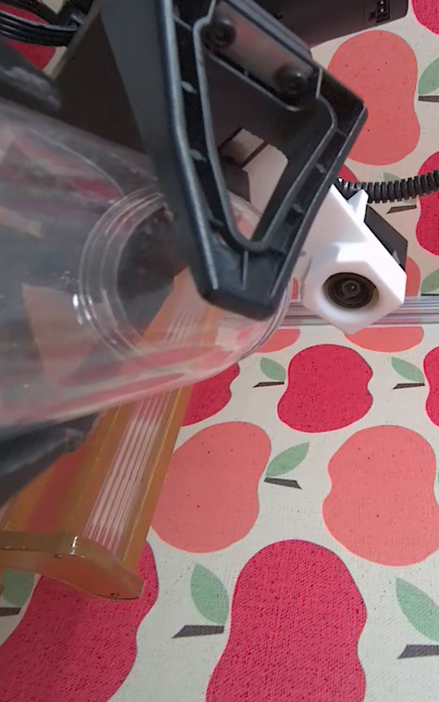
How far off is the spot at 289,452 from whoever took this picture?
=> Roughly 0.70 m.
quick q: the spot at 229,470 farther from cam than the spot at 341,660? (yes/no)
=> Yes.
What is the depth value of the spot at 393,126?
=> Roughly 0.66 m.
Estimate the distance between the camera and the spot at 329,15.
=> Roughly 0.15 m.
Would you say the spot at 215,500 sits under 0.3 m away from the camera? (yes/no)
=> No.
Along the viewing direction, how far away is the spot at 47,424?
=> Roughly 0.11 m.
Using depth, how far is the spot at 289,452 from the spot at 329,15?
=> Roughly 0.60 m.
